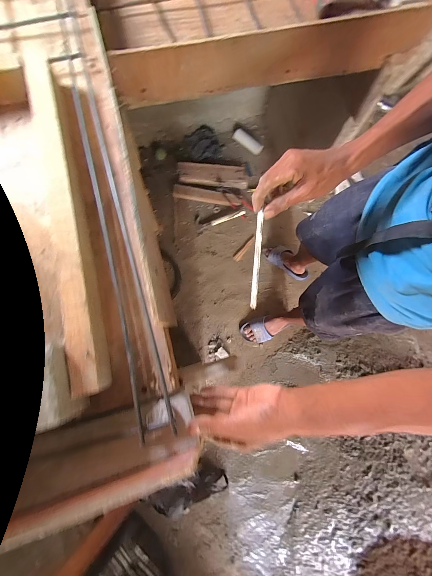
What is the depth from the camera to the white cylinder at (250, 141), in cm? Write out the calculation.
Edges: (234, 131), (261, 152)
Actual size parallel to the image plane ≈ 20.1 cm
Size in the image = √((261 - 234)² + (152 - 131)²) = 34 px
Focal length ≈ 240 px
Distance from the camera = focal length · actual size / size in the image = 240 · 20.1 / 34 = 141.9 cm
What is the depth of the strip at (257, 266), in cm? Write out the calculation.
Edges: (261, 209), (252, 309)
Actual size parallel to the image plane ≈ 15.1 cm
Size in the image = √((261 - 252)² + (309 - 209)²) = 100 px
Distance from the camera = focal length · actual size / size in the image = 240 · 15.1 / 100 = 36.2 cm
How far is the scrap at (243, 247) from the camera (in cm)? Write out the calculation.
Edges: (254, 235), (234, 260)
Actual size parallel to the image plane ≈ 17.6 cm
Size in the image = √((254 - 234)² + (260 - 235)²) = 32 px
Distance from the camera = focal length · actual size / size in the image = 240 · 17.6 / 32 = 132.0 cm
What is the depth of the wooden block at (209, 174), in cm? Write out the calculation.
Edges: (177, 173), (250, 178)
Actual size parallel to the image plane ≈ 41.1 cm
Size in the image = √((250 - 177)² + (178 - 173)²) = 73 px
Distance from the camera = focal length · actual size / size in the image = 240 · 41.1 / 73 = 135.1 cm
